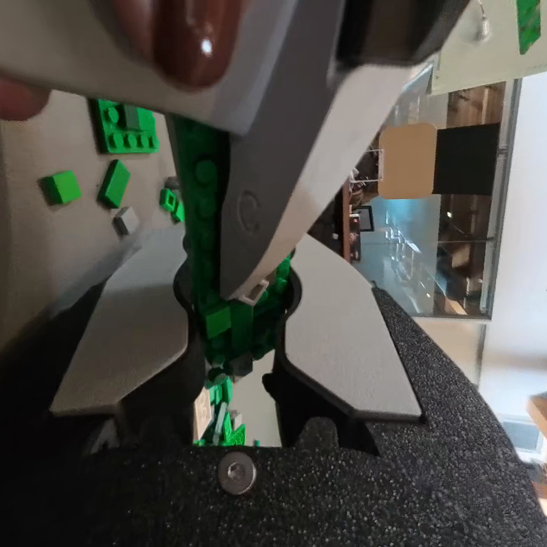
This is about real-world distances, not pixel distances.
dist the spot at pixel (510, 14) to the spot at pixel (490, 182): 129.4 centimeters
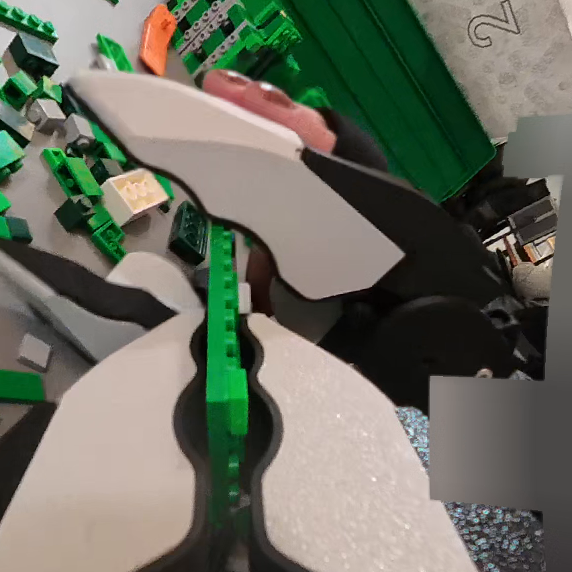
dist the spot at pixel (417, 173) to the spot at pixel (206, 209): 48.3 centimeters
